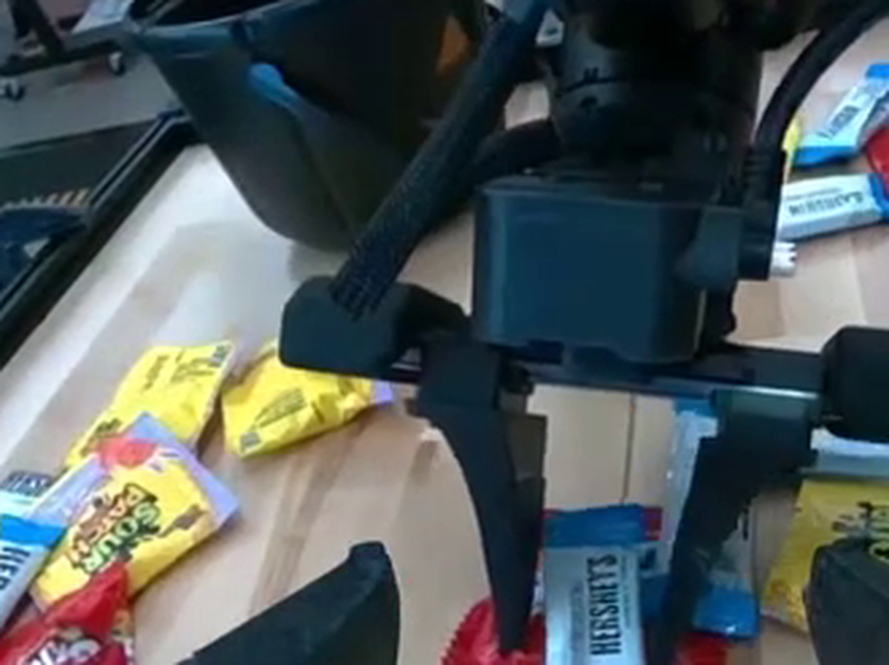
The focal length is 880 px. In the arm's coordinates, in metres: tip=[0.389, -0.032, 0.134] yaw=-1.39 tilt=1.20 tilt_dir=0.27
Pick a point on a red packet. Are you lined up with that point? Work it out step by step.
Red packet: at (476, 650)
Spot straight below the gripper: below the picture
Error right in the picture ≈ -0.056 m
Error up in the picture ≈ 0.083 m
Picture right, in the arm's axes = (cos(yaw), sin(yaw)) = (cos(-1.39), sin(-1.39)) = (0.180, -0.984)
Picture up, in the arm's axes = (-sin(yaw), cos(yaw)) = (0.984, 0.180)
Move = error right × picture right + error up × picture up = -0.056 × (0.180, -0.984) + 0.083 × (0.984, 0.180) = (0.072, 0.070) m
Goal = tip + move = (0.389, -0.032) + (0.072, 0.070) = (0.461, 0.038) m
Length of the move = √(0.072² + 0.070²) = 0.100 m
Lined up (within 0.02 m)? 0.100 ≥ 0.02, so no
